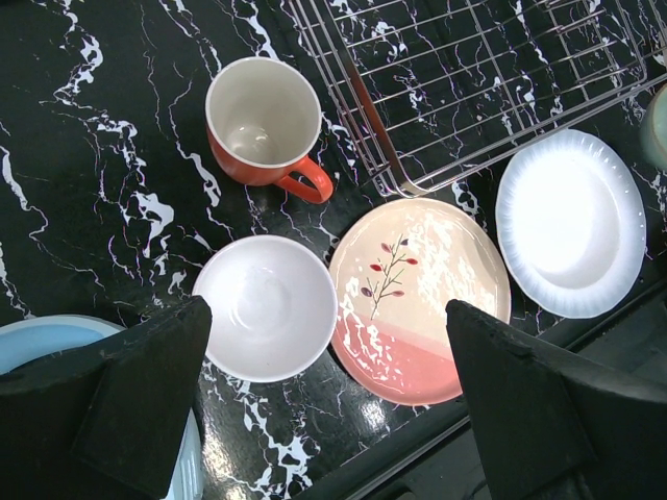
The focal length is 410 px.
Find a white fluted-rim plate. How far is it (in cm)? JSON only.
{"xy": [571, 220], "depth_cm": 47.1}
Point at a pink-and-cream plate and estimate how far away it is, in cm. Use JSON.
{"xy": [417, 297], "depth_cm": 41.8}
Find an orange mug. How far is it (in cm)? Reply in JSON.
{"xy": [264, 121], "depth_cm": 36.5}
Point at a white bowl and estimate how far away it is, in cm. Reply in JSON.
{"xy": [269, 306], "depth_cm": 36.6}
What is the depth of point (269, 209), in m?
0.388
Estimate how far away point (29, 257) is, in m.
0.328
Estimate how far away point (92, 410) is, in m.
0.074
